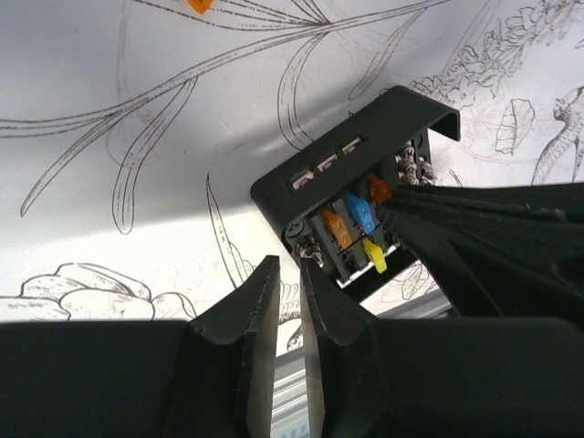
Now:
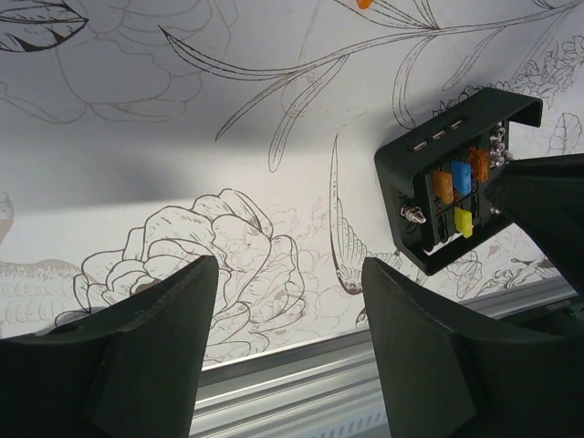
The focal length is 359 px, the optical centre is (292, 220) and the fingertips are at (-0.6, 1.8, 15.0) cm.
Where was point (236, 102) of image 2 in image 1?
[36, 165]
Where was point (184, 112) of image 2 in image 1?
out of view
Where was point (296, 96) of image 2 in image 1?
[129, 142]
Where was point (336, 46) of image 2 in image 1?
[175, 69]
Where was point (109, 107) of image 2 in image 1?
out of view
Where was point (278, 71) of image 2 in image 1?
[90, 116]
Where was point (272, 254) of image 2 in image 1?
[158, 313]
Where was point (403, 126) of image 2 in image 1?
[298, 148]
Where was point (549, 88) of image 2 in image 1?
[493, 74]
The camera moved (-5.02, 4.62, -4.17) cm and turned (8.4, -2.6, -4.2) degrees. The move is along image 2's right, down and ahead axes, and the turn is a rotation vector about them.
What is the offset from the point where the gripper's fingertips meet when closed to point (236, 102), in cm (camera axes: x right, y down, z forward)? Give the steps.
Match in image 1: (36, 165)
Lens distortion: small
Corrected for the turn = (36, 165) rotated by (-8.4, 2.6, 4.2) degrees = (66, 202)
Shift in x = 66 - 236 = -170 px
Pixels from centre = 66 - 292 = -226 px
Depth = (focal length * move right - pixels from centre * move ahead) / shift = (359 * (-5.02) - (-226) * (-4.17)) / (-170) = (-1802.18 - 942.42) / (-170) = -2744.6 / (-170) = 16.1 cm
Right of the camera = (x - centre x) * depth / focal length = (236 - 292) * 16.1 / 359 = -2.5 cm
Down from the camera = (y - centre y) * depth / focal length = (102 - 220) * 16.1 / 359 = -5.3 cm
Offset = (right, down, depth) - fingertips = (-2.5, -5.3, 16.1) - (-0.6, 1.8, 15.0) = (-1.9, -7.1, 1.1) cm
Would closing now pinch that exact spot? no
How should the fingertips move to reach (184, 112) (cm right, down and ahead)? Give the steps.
Match in image 1: out of view, so can't triangulate
Depth ≈ 15.2 cm
Right of the camera = (x - centre x) * depth / focal length = (184 - 292) * 15.2 / 359 = -4.6 cm
Down from the camera = (y - centre y) * depth / focal length = (112 - 220) * 15.2 / 359 = -4.6 cm
Offset = (right, down, depth) - fingertips = (-4.6, -4.6, 15.2) - (-0.6, 1.8, 15.0) = (-4.0, -6.4, 0.2) cm
Would closing now pinch that exact spot? no
